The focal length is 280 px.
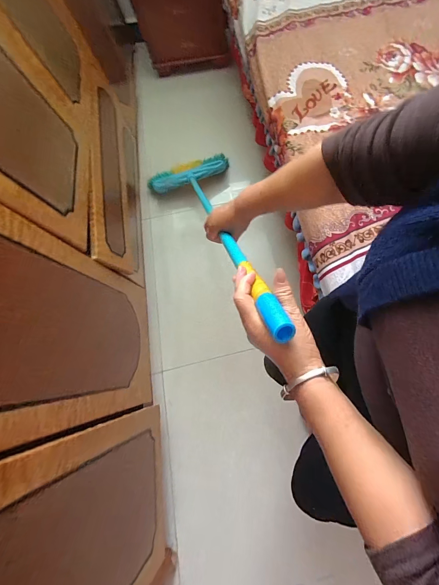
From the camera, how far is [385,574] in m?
0.241

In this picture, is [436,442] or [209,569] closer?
[436,442]

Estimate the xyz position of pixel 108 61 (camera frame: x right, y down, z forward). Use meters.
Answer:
(-0.510, -1.103, 1.244)

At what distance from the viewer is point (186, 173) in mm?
1067

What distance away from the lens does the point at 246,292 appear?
13.45 inches

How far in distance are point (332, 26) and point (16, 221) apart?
97.9 centimetres

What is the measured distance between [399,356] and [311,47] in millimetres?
895

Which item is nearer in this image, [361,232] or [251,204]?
[251,204]

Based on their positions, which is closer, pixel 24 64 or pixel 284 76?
pixel 24 64

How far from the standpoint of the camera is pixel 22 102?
0.592 meters

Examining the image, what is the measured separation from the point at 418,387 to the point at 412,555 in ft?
0.387

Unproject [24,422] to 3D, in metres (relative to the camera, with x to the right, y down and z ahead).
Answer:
(-0.284, 0.181, 0.532)

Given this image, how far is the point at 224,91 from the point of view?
1.443 metres

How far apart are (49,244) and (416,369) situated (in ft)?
2.094

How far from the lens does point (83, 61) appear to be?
0.814 metres

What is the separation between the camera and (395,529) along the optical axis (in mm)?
237

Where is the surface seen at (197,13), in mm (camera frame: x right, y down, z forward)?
(-101, -1288, 1109)

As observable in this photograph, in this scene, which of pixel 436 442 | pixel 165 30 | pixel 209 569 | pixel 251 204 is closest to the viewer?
pixel 436 442

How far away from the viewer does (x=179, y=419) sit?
3.390 feet

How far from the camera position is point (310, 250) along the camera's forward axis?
0.649 metres

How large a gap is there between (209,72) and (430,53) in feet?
3.509

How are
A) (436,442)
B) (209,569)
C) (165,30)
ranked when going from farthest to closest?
(165,30) → (209,569) → (436,442)

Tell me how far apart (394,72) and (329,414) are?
2.888 ft
